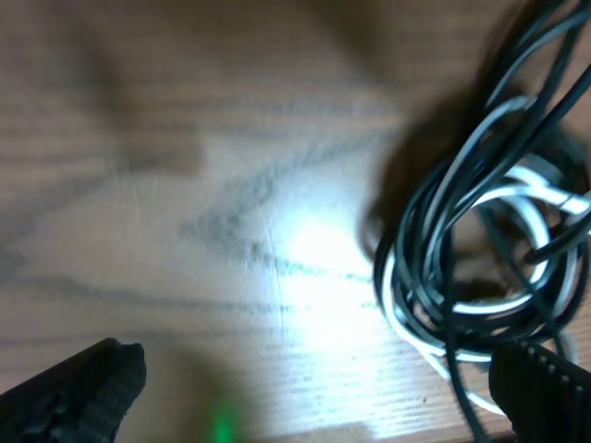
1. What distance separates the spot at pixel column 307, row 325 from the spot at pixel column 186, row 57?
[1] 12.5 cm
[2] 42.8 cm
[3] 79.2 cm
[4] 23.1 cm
[1]
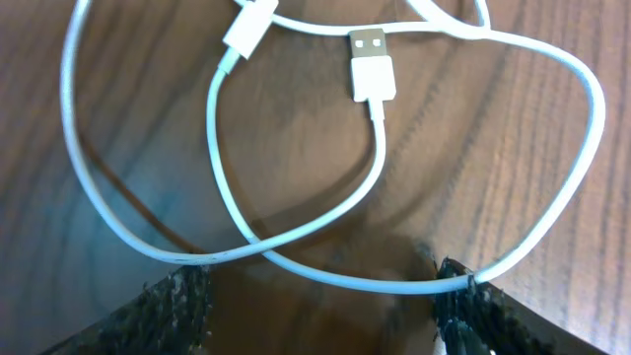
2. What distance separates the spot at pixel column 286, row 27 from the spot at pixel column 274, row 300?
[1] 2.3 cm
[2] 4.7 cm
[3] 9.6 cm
[3]
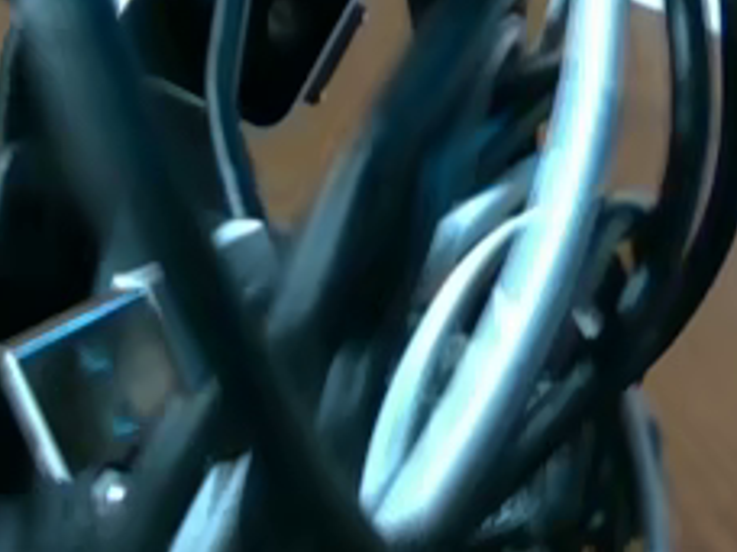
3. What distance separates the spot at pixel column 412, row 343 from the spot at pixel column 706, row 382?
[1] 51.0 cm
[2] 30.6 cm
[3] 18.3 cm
[1]
